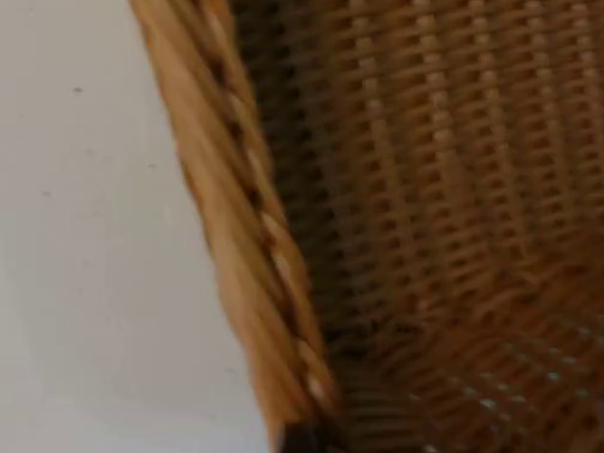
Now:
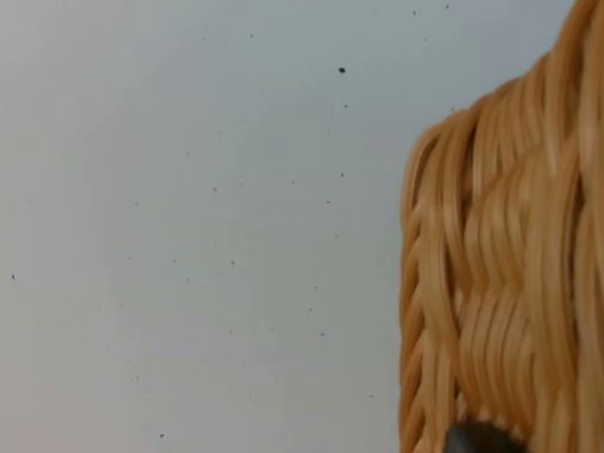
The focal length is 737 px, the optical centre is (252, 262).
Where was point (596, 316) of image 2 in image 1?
moved
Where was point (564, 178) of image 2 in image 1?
moved
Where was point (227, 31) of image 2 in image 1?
out of view
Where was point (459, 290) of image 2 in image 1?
moved
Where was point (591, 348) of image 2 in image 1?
moved
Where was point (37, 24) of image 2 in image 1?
out of view
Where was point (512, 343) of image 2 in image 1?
moved
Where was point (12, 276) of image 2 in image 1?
out of view
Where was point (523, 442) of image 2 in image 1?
on the gripper
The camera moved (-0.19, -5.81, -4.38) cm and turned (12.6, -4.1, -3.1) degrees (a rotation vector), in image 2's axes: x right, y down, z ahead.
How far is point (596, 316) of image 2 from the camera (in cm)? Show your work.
Match in image 1: it moved, so can't triangulate
Depth ≈ 8.2 cm
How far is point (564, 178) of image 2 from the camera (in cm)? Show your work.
Match in image 1: it moved, so can't triangulate
Depth ≈ 8.6 cm
